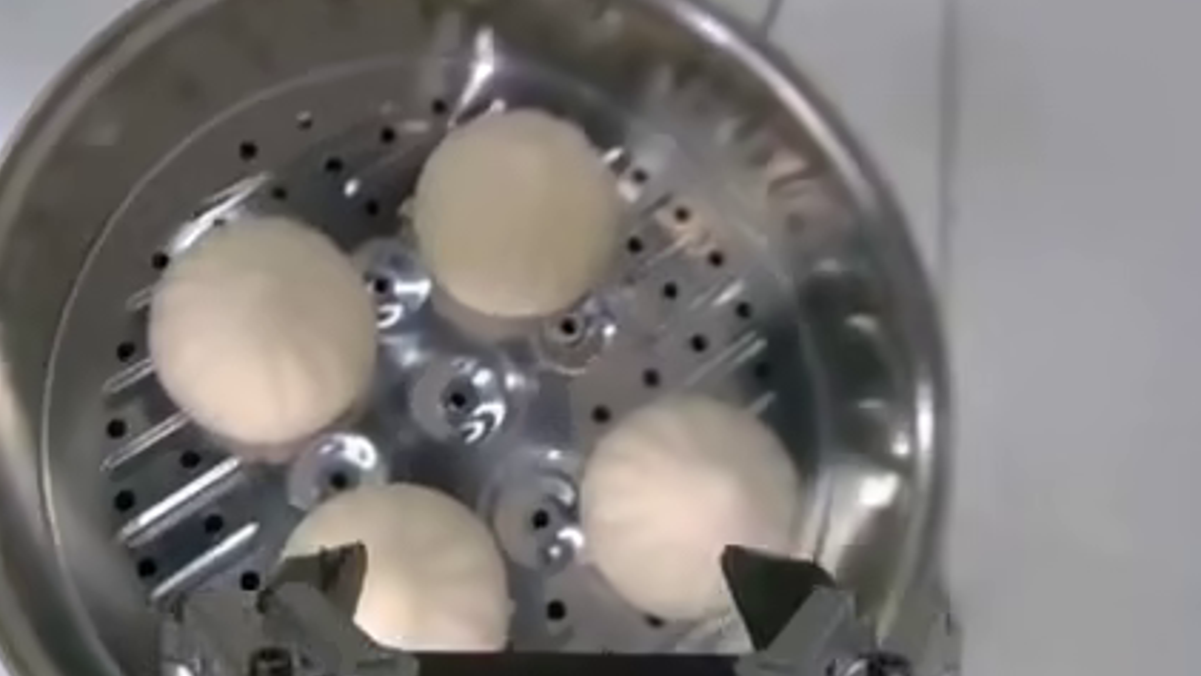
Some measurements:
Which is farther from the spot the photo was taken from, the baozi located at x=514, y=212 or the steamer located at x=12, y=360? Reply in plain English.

Comparing the steamer located at x=12, y=360 and the baozi located at x=514, y=212, the more distant object is the baozi.

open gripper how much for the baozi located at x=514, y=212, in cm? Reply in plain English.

The baozi located at x=514, y=212 measures 7.5 cm across.

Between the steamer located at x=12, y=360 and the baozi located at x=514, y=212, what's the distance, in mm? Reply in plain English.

distance from the steamer located at x=12, y=360 to the baozi located at x=514, y=212 is roughly 169 mm

